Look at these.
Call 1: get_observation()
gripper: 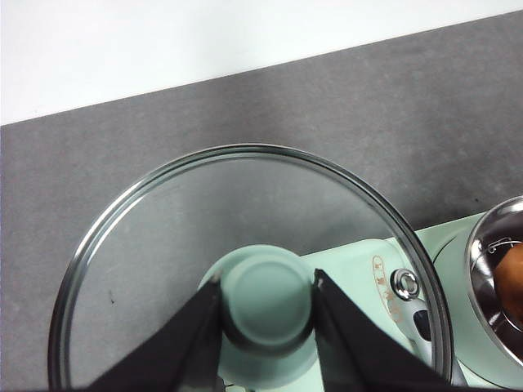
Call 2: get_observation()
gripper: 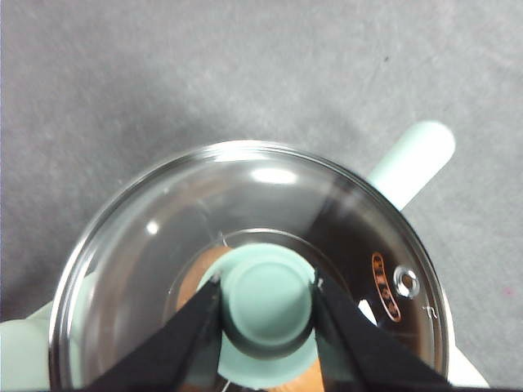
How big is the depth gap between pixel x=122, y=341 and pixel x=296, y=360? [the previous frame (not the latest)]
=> 297 mm.
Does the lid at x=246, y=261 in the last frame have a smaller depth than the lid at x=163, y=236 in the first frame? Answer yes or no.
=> Yes.
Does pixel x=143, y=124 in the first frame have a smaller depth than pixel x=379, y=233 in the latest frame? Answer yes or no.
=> No.
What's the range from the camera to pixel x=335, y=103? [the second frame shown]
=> 376 mm.
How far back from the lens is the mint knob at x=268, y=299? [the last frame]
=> 105 mm.
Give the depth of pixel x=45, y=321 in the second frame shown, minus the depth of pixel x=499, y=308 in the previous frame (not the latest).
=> -120 mm.
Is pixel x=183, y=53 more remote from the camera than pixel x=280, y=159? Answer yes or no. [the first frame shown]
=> Yes.
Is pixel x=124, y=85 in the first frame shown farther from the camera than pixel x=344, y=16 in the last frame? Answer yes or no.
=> Yes.
